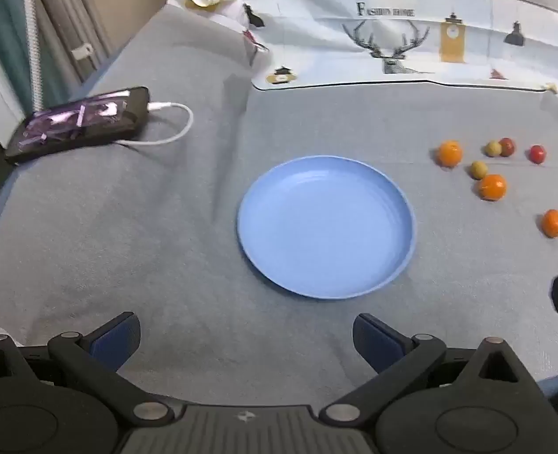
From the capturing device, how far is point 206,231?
1.093 ft

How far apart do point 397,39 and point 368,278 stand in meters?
0.539

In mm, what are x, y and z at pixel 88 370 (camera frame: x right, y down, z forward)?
(-48, 37, 68)

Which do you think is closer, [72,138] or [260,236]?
[72,138]

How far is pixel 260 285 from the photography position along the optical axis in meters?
0.329

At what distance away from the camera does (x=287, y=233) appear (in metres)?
0.368

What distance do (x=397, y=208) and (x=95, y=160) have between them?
1.060ft

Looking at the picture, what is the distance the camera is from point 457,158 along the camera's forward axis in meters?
0.414

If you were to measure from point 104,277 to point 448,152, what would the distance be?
44.6 centimetres

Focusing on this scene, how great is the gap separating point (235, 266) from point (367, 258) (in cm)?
14.1

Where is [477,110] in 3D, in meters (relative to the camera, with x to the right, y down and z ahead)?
(0.367, -0.212, 0.495)

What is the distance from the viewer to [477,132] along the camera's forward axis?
0.464 metres

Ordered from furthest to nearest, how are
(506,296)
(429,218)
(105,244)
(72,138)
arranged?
(429,218)
(506,296)
(72,138)
(105,244)

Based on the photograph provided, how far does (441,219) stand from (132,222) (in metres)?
0.347

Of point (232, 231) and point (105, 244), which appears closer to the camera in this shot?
point (105, 244)

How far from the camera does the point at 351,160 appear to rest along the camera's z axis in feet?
1.327

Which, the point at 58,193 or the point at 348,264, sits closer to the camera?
the point at 58,193

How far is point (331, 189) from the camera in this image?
400mm

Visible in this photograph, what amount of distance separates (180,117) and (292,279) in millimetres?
198

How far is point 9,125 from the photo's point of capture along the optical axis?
713mm

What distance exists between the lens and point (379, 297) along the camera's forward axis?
0.322 metres

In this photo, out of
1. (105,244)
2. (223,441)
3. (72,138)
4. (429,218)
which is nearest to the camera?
(223,441)

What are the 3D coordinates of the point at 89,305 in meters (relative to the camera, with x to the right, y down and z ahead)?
(-0.133, 0.055, 0.199)
